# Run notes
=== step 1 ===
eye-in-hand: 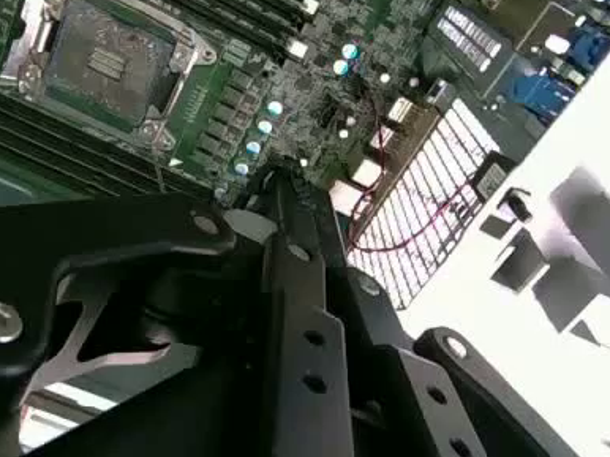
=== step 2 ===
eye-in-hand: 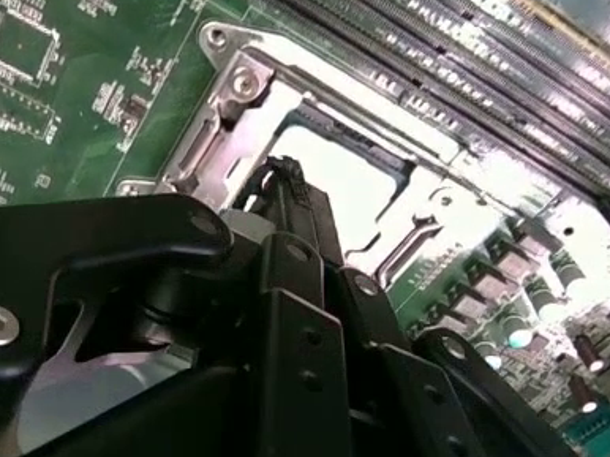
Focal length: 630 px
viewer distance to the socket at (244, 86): 173 mm.
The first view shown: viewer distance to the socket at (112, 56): 332 mm.
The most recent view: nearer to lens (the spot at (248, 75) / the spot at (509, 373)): The spot at (248, 75).
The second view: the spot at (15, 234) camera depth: 86 mm.
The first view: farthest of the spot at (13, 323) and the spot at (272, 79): The spot at (272, 79).
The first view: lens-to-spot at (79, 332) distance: 98 mm.
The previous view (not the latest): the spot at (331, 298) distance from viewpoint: 127 mm.
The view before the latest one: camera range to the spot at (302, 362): 88 mm.
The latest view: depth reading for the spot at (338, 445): 76 mm.
